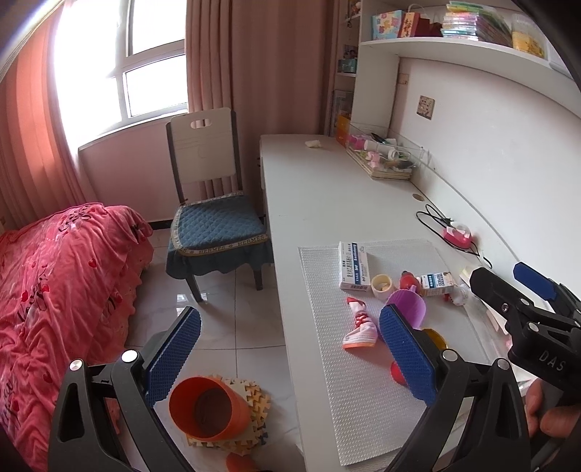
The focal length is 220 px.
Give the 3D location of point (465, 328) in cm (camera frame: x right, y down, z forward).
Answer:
(35.1, 15.5, 31.7)

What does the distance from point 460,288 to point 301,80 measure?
3.890 feet

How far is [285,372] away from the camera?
888 millimetres

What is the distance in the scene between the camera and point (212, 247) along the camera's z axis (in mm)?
898

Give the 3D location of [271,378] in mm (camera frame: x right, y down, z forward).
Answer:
(-72, 565, 866)

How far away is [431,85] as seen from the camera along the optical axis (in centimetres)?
51.1

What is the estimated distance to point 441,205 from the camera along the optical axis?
24.09 inches

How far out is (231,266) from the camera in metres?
1.001

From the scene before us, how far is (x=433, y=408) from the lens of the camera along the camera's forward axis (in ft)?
0.140

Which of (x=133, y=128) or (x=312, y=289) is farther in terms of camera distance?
(x=133, y=128)

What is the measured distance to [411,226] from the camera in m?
0.547

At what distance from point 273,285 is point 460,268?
96.6 centimetres

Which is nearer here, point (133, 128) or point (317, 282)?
point (317, 282)

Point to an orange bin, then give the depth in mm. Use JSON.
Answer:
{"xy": [203, 407], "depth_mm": 663}

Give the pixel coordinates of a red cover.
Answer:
(55, 291)

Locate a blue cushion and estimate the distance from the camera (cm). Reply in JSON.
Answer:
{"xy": [214, 222], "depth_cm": 99.3}

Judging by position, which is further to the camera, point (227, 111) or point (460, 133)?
point (227, 111)

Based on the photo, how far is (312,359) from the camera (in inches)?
11.81

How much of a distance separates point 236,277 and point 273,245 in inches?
33.91

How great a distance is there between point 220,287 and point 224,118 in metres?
0.907
